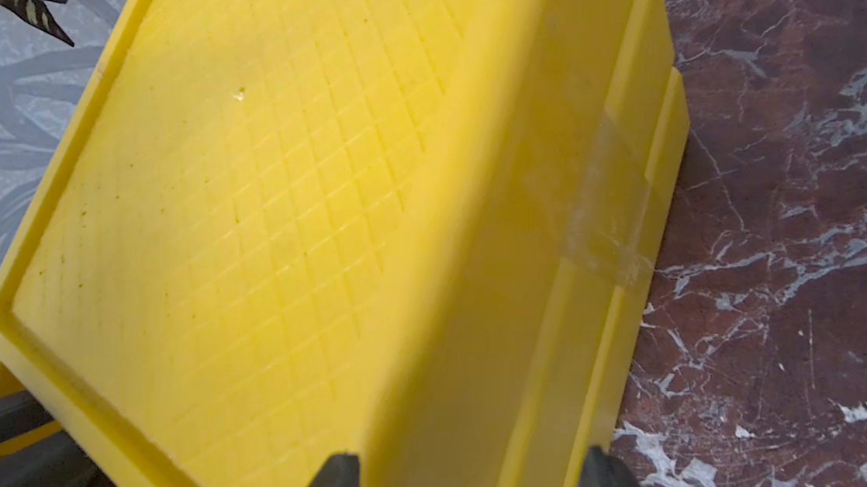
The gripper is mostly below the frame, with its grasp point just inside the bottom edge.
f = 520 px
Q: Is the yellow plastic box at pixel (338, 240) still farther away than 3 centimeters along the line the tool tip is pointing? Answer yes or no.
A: yes
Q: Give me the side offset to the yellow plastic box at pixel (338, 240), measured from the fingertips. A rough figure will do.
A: left by 3 centimeters
